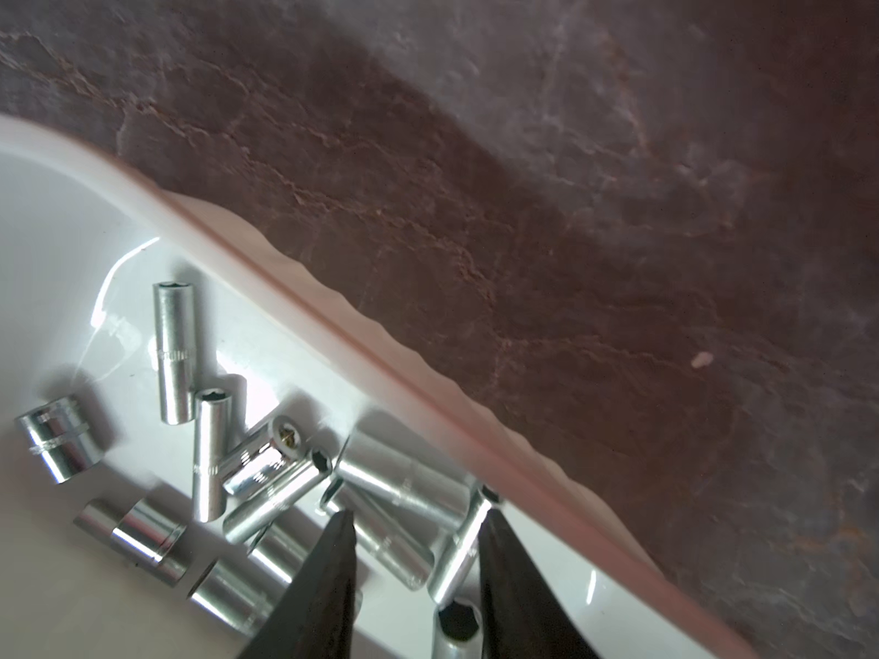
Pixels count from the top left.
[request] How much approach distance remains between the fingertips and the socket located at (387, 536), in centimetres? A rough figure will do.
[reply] 3 centimetres or so.
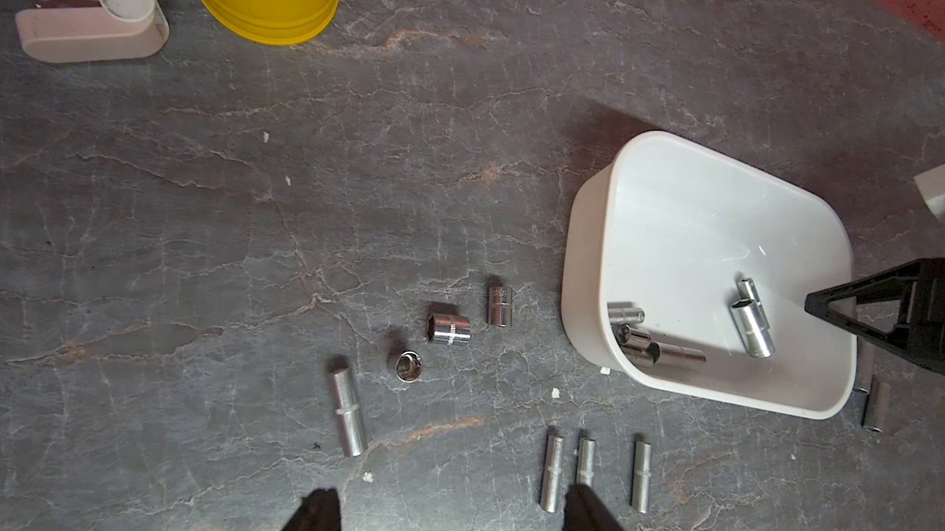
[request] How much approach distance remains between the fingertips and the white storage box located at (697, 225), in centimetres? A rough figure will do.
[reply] 29 centimetres or so.
